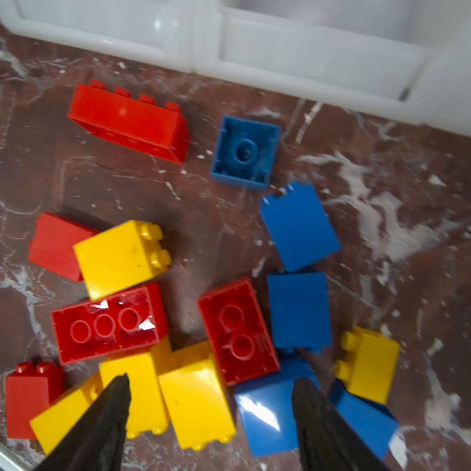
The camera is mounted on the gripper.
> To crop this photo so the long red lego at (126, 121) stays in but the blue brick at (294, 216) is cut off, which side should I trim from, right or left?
Right.
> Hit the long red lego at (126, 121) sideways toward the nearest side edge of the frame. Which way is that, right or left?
Left.
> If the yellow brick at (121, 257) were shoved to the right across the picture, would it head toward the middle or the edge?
The middle.
